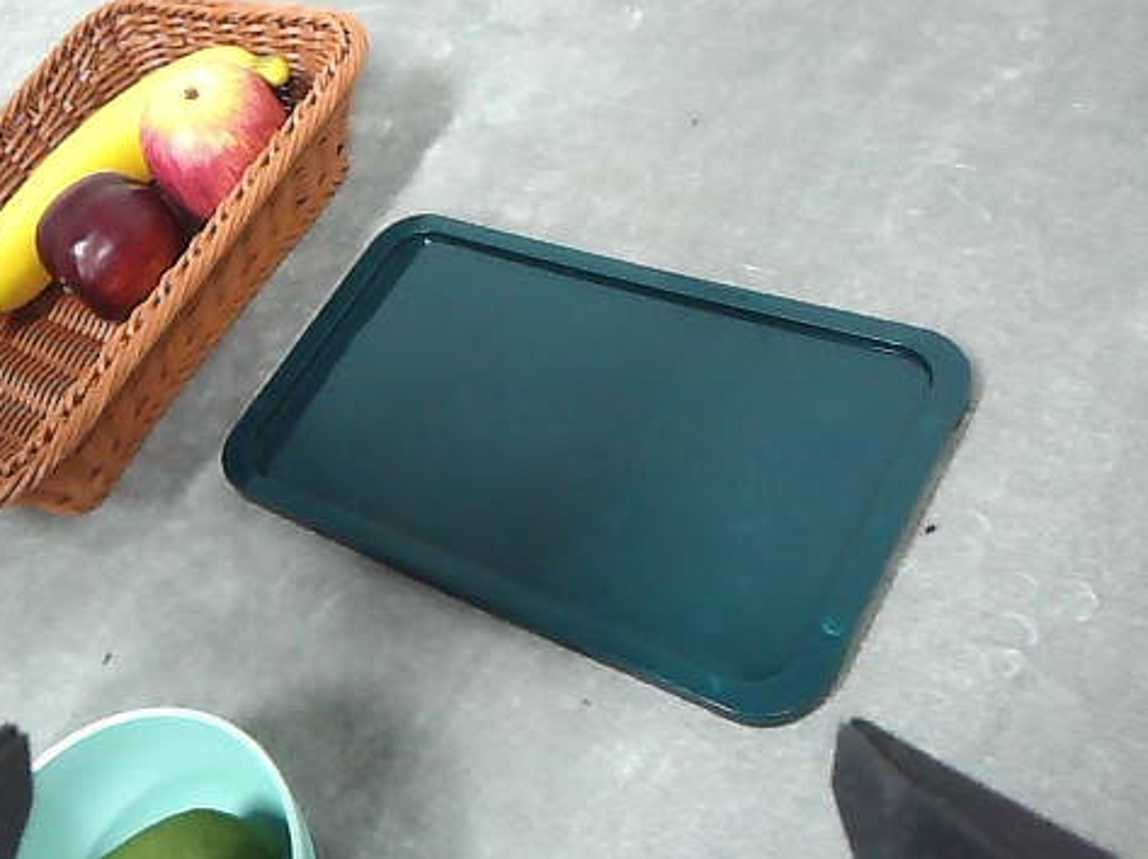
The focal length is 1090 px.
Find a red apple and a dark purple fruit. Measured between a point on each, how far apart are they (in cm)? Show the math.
Red apple: pixel (207, 134), depth ≈ 49.0 cm
Dark purple fruit: pixel (110, 239), depth ≈ 48.7 cm
Gap across the image ≈ 6.4 cm
Depth gap = 49.0 - 48.7 = 0.3 cm
Distance = √(gap across the image² + depth gap²) = √(6.4² + 0.3²) = 6.4 cm
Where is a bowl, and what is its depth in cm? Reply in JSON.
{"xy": [231, 801], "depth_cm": 37.8}
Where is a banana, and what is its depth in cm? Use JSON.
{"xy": [61, 185], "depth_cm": 52.4}
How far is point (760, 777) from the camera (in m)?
0.341
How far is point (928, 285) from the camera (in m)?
0.415
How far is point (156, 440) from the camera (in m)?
0.498
